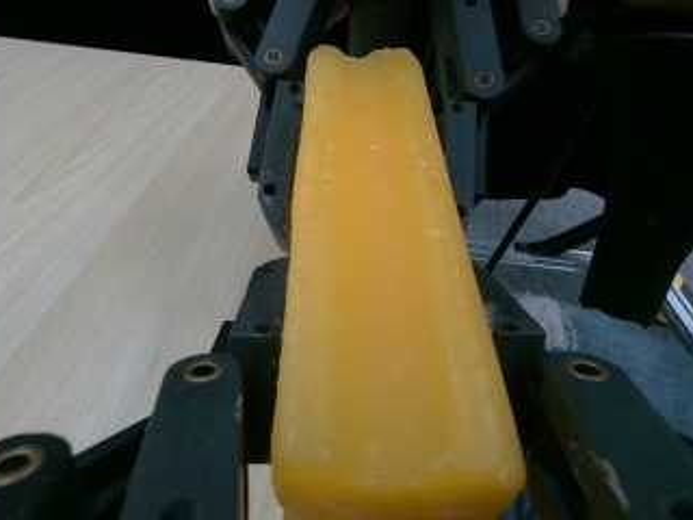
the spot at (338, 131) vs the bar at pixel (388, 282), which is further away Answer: spot at (338, 131)
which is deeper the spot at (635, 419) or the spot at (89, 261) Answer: spot at (89, 261)
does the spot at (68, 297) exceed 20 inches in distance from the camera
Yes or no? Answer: No.
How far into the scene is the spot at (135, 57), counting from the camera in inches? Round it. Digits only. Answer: 18
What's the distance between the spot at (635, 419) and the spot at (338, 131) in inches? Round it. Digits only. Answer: 3
